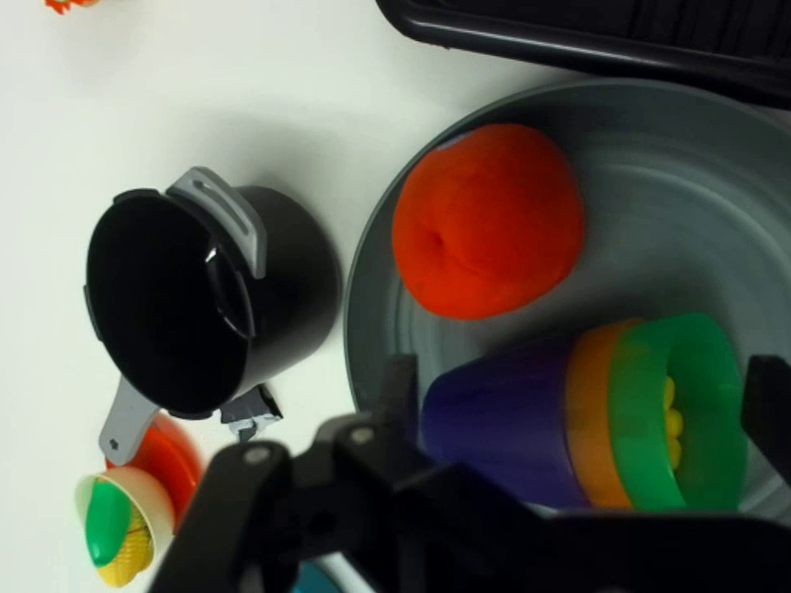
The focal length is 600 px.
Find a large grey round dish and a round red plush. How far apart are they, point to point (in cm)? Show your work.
Large grey round dish: at (755, 215), depth: about 23.5 cm
Round red plush: at (488, 222), depth: about 21.5 cm
Offset across the image: about 10.5 cm
Depth offset = 23.5 - 21.5 = 2.0 cm
Straight-line distance = sqrt(offset across the image^2 + depth offset^2) = sqrt(10.5^2 + 2.0^2) = 10.7 cm
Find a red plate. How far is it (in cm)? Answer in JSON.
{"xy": [171, 454], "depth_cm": 44.6}
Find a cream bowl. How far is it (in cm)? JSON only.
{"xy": [150, 494], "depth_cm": 43.3}
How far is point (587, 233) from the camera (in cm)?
27.6
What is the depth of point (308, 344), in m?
0.337
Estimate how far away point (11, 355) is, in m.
0.530
